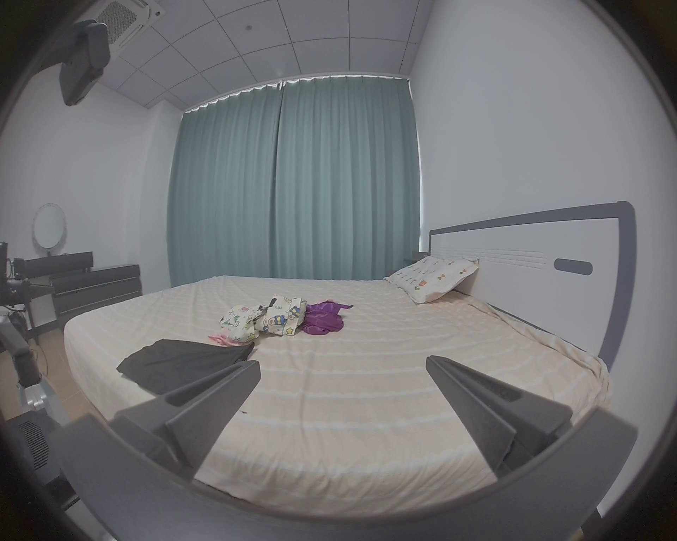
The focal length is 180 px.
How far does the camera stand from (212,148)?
5.892 ft

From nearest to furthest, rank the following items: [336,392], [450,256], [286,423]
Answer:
[286,423] → [336,392] → [450,256]

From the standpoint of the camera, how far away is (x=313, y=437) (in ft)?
0.739

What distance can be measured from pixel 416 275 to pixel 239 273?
1850 mm

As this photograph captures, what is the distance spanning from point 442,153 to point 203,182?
2.659m

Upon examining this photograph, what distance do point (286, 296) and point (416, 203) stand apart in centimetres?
160.3

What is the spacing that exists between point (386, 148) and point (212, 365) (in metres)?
2.229

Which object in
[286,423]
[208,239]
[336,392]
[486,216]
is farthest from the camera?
[208,239]

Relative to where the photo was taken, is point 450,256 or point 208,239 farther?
point 208,239

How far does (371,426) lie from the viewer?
248mm

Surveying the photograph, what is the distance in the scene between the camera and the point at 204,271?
2.000 metres

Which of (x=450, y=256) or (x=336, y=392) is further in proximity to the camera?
(x=450, y=256)

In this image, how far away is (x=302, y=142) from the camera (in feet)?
5.769

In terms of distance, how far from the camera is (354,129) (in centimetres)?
170.9

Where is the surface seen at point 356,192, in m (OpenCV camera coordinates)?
(0.191, -0.811, 1.809)

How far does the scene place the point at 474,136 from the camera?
785 millimetres

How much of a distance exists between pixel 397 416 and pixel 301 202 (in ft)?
6.330

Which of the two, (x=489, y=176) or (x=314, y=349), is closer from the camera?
(x=314, y=349)

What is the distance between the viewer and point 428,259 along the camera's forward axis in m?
1.391

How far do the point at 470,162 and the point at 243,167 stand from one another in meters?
2.212

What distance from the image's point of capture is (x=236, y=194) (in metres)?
1.861

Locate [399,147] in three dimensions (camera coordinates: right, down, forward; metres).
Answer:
(0.671, -1.350, 1.707)

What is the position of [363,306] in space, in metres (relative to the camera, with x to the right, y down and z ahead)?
(0.123, 0.176, 0.873)
